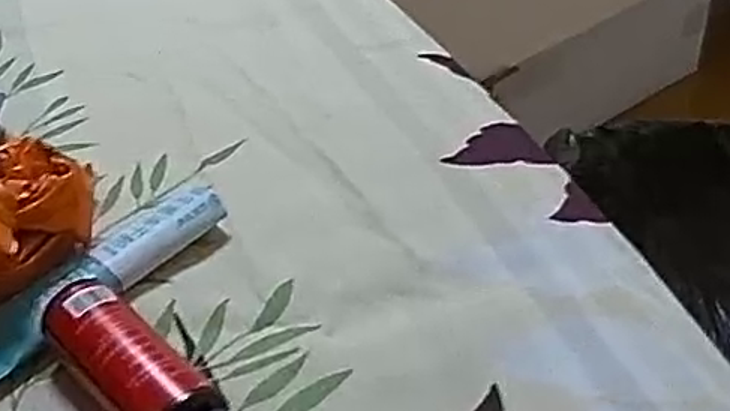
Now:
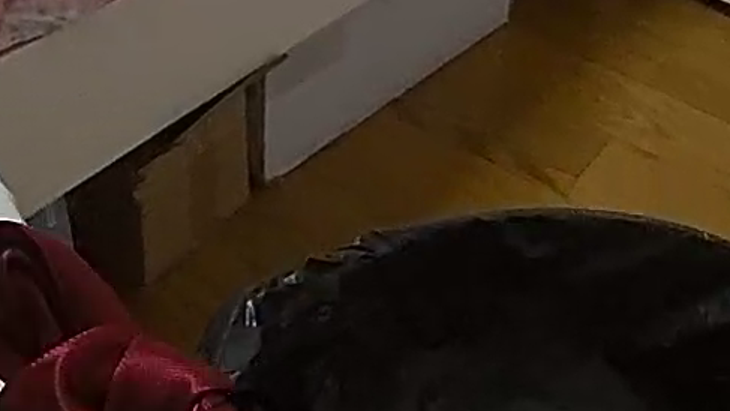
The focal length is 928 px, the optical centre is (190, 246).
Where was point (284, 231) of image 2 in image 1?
hidden
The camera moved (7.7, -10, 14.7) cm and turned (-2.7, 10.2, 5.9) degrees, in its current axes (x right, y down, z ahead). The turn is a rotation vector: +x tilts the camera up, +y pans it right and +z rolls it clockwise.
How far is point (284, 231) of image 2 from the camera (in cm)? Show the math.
In image 1: hidden, so can't triangulate
Depth by eye: about 115.2 cm
